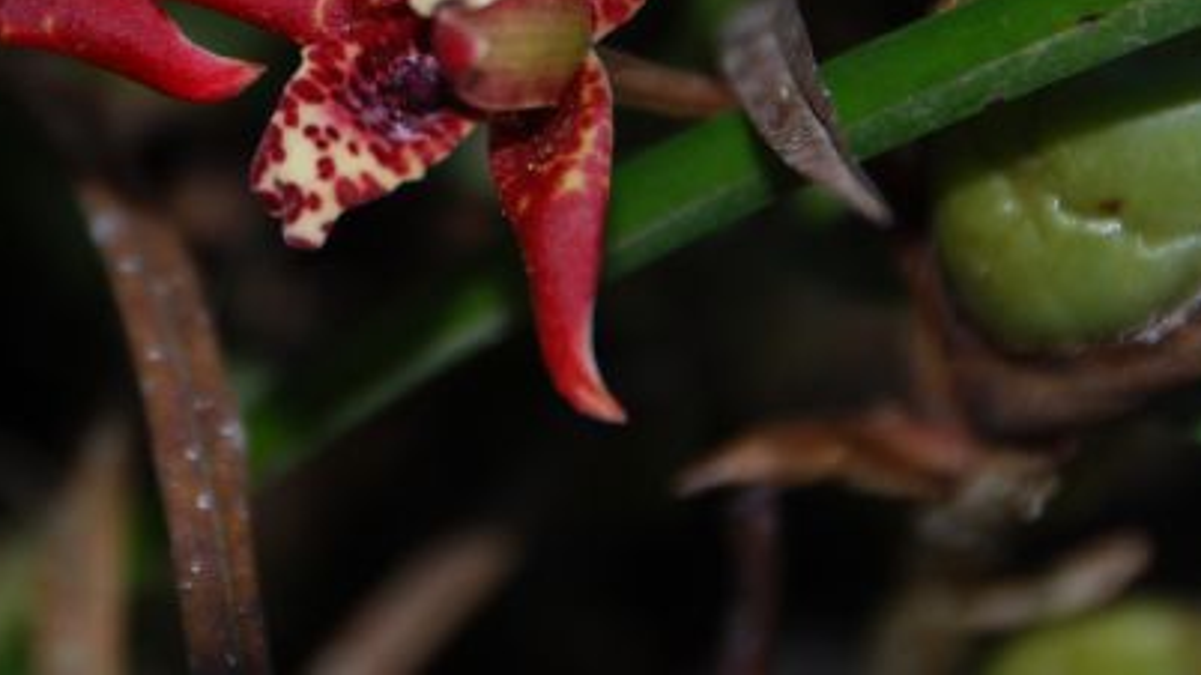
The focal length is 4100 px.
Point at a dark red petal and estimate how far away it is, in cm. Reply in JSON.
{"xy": [563, 225], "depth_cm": 22.5}
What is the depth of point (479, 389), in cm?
32.6
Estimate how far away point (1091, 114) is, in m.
0.242
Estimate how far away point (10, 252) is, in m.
0.337
